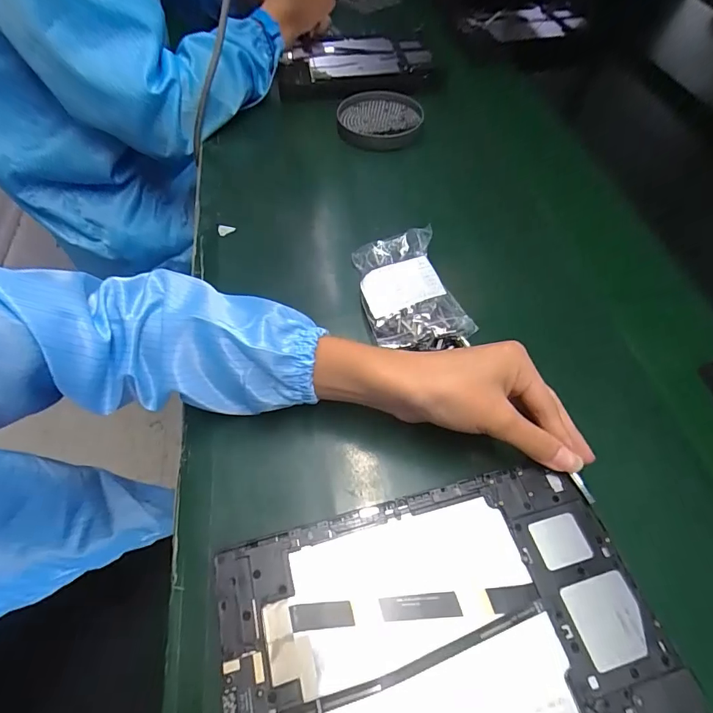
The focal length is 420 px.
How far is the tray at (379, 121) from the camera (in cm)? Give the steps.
Edges: (336, 121), (423, 121)
True size ≈ 11.9 cm
Size in the image = 423 − 336 = 87 px
Distance = focal length × true size / size in the image = 420 × 11.9 / 87 = 57.4 cm
